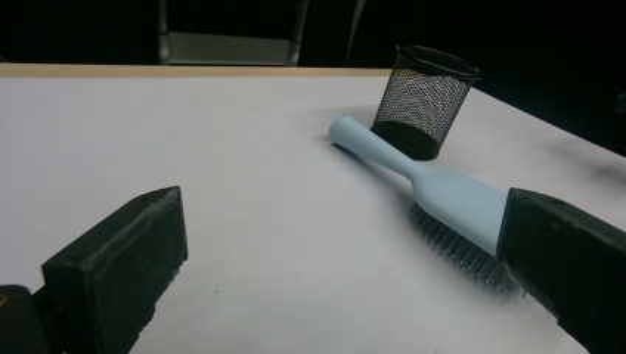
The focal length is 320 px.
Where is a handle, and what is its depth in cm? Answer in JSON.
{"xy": [350, 136], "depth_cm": 30.9}
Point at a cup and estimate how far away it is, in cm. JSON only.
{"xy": [433, 77], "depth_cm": 29.7}
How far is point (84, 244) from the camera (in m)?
0.06
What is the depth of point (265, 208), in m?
0.23
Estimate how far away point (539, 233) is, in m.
0.08
